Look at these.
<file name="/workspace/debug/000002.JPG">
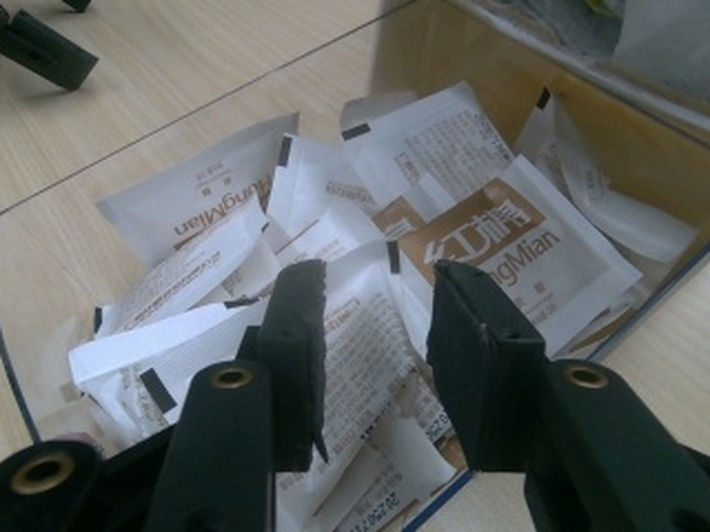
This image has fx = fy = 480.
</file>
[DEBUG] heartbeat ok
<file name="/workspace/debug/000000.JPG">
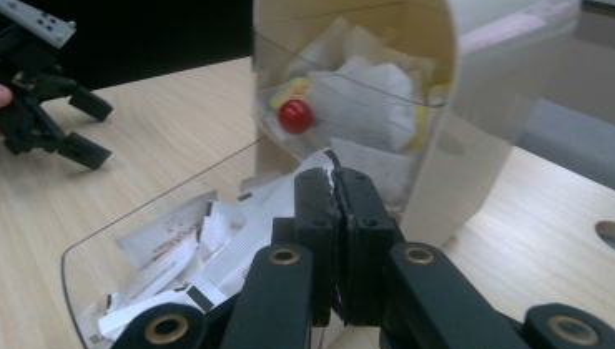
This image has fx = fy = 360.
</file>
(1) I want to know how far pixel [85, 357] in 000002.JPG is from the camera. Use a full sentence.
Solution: The camera sees pixel [85, 357] in 000002.JPG at a depth of 11.0 cm.
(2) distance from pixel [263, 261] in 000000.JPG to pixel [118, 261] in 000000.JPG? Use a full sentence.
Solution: Pixel [118, 261] in 000000.JPG lies at a distance from pixel [263, 261] in 000000.JPG of about 23.2 cm.
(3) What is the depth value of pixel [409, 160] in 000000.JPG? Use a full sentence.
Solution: Pixel [409, 160] in 000000.JPG lies at roughly 16.1 cm from the camera.
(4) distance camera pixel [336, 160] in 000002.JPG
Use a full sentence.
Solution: From the look of it, pixel [336, 160] in 000002.JPG is 16.0 cm from the camera.
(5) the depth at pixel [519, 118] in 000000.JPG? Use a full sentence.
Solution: From the lens, pixel [519, 118] in 000000.JPG is about 24.0 cm away.
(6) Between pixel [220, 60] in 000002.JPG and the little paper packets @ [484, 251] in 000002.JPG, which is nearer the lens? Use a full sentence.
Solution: Of the two, the little paper packets @ [484, 251] in 000002.JPG and pixel [220, 60] in 000002.JPG, the one nearest the camera is the little paper packets @ [484, 251] in 000002.JPG.
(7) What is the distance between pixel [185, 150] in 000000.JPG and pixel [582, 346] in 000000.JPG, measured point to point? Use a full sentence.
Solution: Going straight from pixel [185, 150] in 000000.JPG to pixel [582, 346] in 000000.JPG covers 36.9 cm.
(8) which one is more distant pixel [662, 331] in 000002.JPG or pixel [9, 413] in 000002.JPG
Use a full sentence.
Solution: Given pixel [662, 331] in 000002.JPG and pixel [9, 413] in 000002.JPG, the farther one from the lens is pixel [662, 331] in 000002.JPG.
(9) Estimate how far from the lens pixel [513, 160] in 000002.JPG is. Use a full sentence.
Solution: The depth at pixel [513, 160] in 000002.JPG is 15.0 cm.
